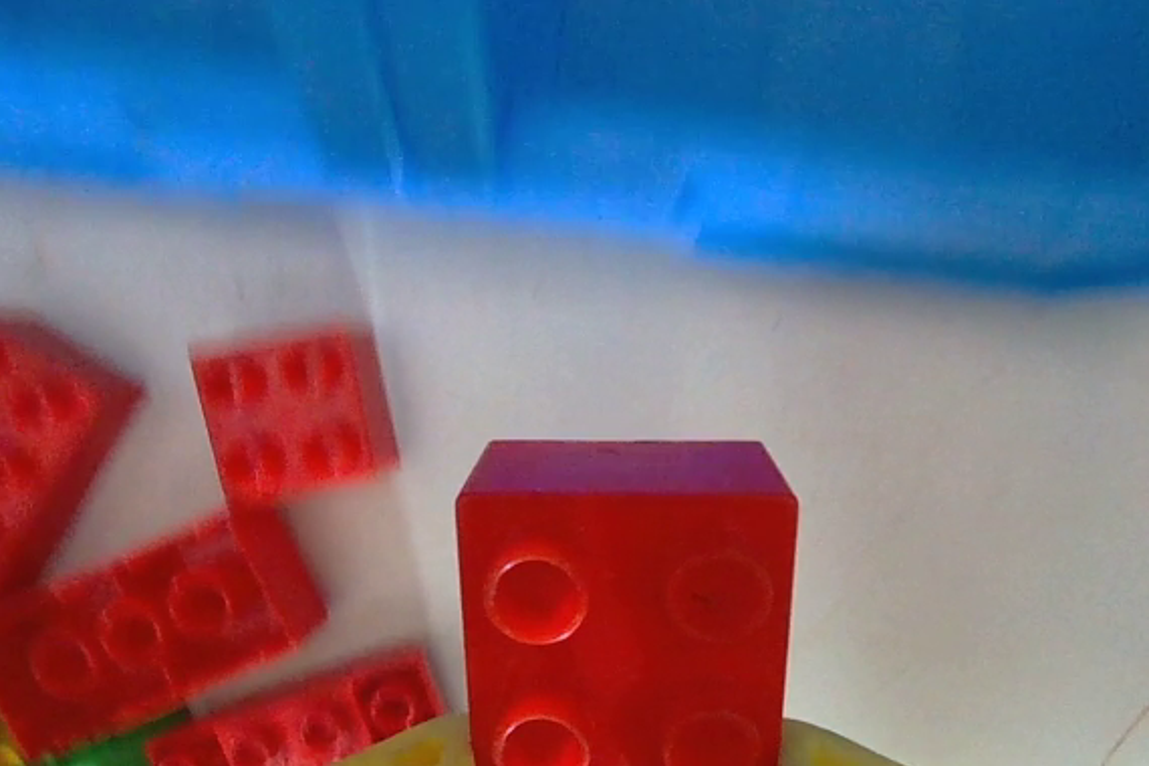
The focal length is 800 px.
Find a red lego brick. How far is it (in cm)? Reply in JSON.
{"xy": [627, 569], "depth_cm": 7.3}
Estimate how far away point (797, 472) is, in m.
0.177
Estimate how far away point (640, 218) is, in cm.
11.9
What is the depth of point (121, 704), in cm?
16.2
